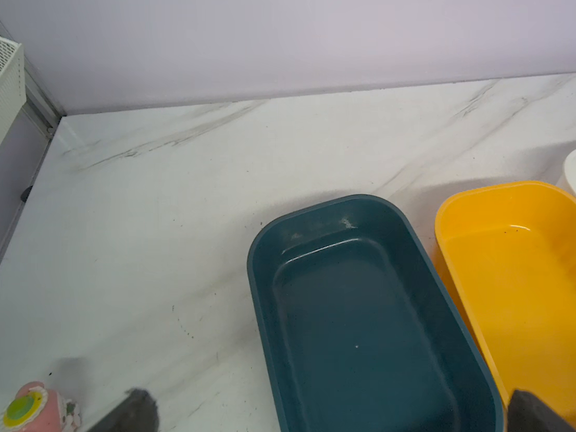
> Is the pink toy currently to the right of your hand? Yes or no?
no
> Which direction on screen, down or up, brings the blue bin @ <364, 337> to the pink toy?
down
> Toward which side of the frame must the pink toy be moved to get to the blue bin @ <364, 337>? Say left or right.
right
